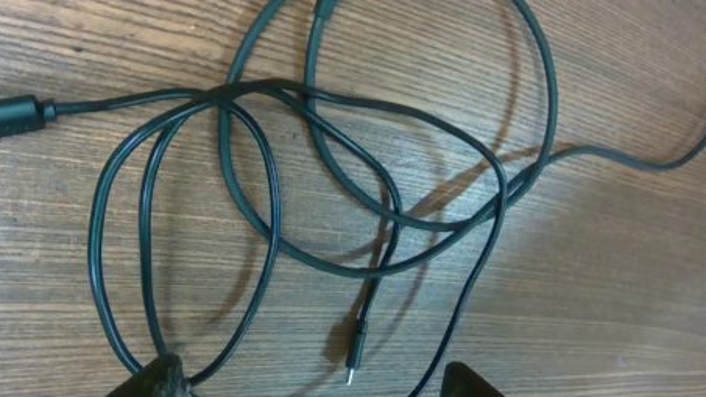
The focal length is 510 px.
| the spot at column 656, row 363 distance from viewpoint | 35.7 centimeters |
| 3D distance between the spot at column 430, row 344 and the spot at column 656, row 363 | 20.5 centimeters |
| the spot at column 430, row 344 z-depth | 24.9 centimeters |
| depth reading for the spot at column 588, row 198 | 28.7 centimeters |
